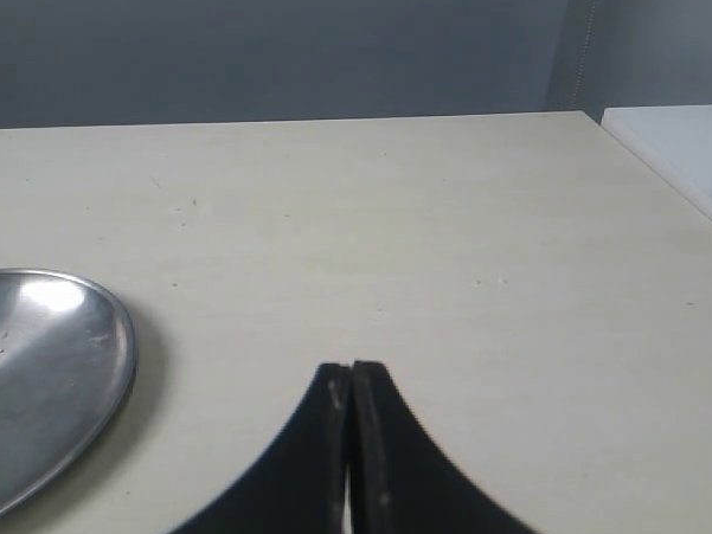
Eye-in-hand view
sensor-to-pixel [359, 116] distance (millimetres)	926
sensor-to-pixel [615, 122] distance (millimetres)	652
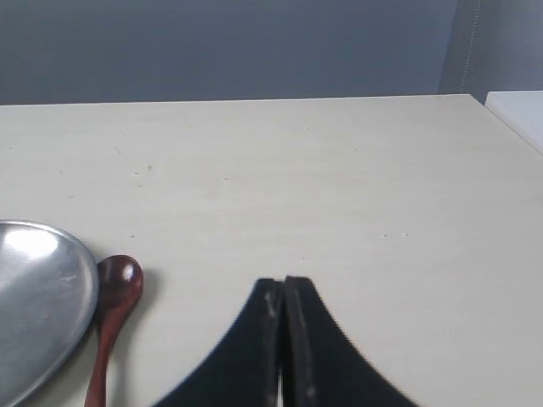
sensor-to-pixel [174, 221] distance (millimetres)	442
sensor-to-pixel [425, 229] distance (millimetres)	437
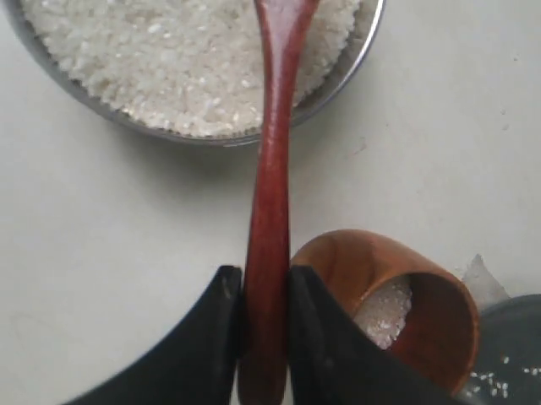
sensor-to-pixel [184, 188] distance (millimetres)	210
sensor-to-pixel [335, 105] distance (millimetres)	232
